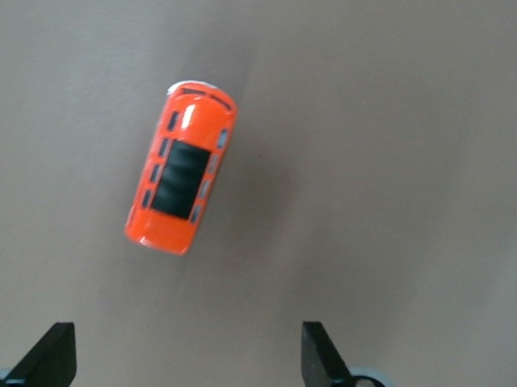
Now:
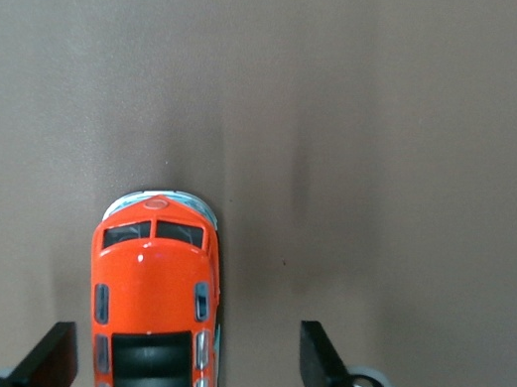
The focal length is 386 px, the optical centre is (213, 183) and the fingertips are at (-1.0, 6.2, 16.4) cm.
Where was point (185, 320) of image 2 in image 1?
[211, 144]
